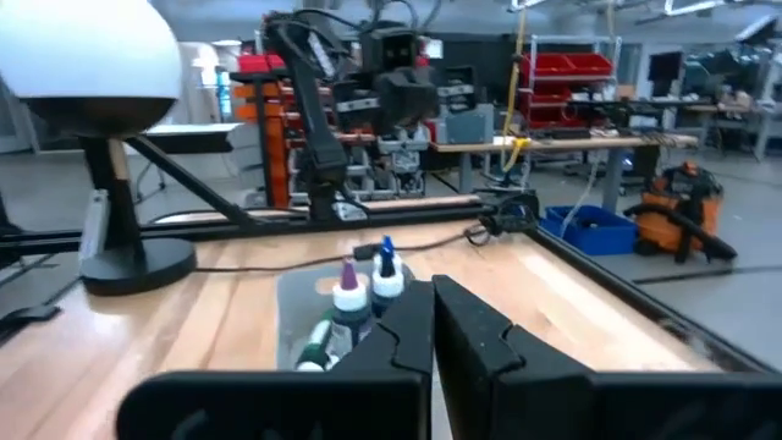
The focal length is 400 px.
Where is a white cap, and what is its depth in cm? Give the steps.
Pixel: (351, 300)
Endpoints: (334, 298), (367, 295)
Span in the image = √((367 - 334)² + (298 - 295)²) = 33 px
Physical span ≈ 2.7 cm
Distance from the camera = focal length × physical span / span in the image = 400 × 2.7 / 33 = 32.7 cm
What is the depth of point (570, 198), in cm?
331.8
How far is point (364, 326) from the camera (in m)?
0.335
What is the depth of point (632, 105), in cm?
319.5
